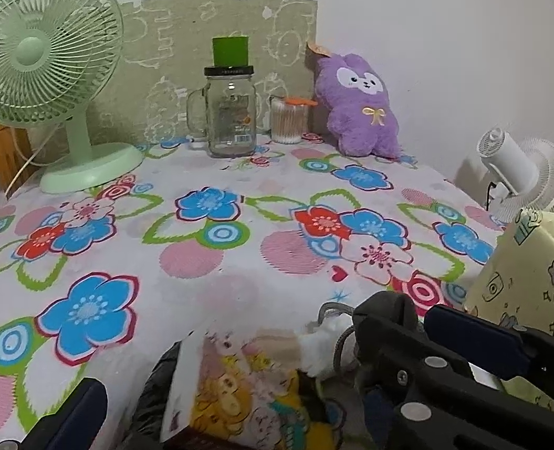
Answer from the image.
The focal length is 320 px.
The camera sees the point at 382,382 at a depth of 3.7 inches.
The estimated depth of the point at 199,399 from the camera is 3.7 inches.
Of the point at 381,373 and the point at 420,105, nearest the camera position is the point at 381,373.
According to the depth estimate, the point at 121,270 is 9.7 inches from the camera.
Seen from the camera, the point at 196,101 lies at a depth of 22.1 inches.
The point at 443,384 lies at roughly 2.6 inches from the camera.
